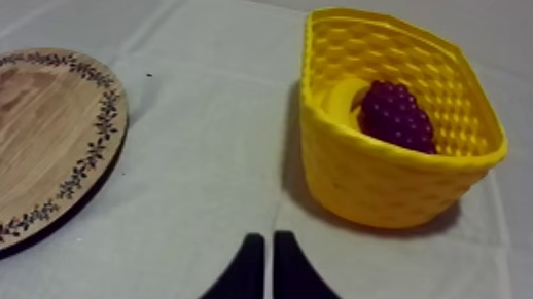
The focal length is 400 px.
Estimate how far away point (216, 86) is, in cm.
44.3
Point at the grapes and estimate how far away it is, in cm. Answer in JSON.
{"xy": [396, 114], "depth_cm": 39.5}
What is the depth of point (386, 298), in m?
0.292
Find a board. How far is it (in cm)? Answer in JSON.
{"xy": [42, 114], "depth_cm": 36.2}
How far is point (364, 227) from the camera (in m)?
0.339
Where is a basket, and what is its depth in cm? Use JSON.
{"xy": [391, 181], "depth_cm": 27.7}
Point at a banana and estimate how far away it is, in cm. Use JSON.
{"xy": [339, 99], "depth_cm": 42.1}
